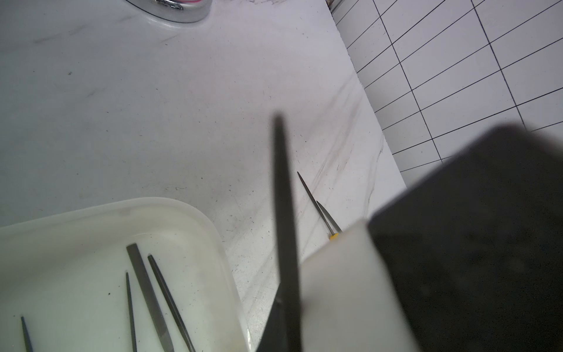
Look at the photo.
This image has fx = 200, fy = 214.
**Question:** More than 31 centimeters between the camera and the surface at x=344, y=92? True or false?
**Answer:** True

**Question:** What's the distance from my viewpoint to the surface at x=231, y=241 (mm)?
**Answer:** About 235 millimeters from the camera.

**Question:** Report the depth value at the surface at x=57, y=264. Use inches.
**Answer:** Maybe 5.8 inches.

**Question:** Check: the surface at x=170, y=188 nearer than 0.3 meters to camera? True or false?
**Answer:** True

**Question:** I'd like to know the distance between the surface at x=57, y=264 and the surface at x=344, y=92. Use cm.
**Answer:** About 56.4 centimeters.

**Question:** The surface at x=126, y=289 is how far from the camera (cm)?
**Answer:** Depth: 16.8 centimeters.

